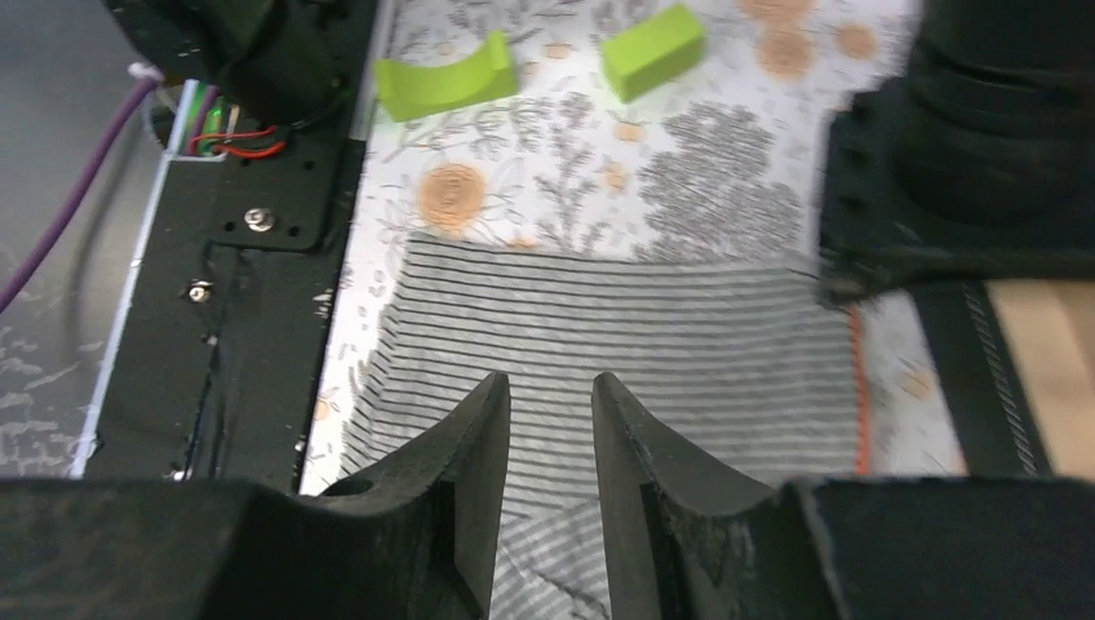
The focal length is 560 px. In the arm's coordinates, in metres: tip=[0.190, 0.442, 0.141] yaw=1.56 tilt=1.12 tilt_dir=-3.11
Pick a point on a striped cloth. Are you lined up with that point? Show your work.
Striped cloth: at (717, 336)
Spot straight below the gripper: (581, 417)
Error right in the image ~ 0.070 m
Error up in the image ~ 0.039 m
Image right, in the arm's axes = (cos(yaw), sin(yaw)) = (cos(1.56), sin(1.56)) = (0.011, 1.000)
Image up, in the arm's axes = (-sin(yaw), cos(yaw)) = (-1.000, 0.011)
Move = error right * image right + error up * image up = 0.070 * (0.011, 1.000) + 0.039 * (-1.000, 0.011) = (-0.038, 0.070) m
New position = tip + move = (0.190, 0.442) + (-0.038, 0.070) = (0.152, 0.512) m
Length of the move = sqrt((-0.038)**2 + 0.070**2) = 0.080 m
Lined up (within 0.02 m)? 0.080 >= 0.02, so no
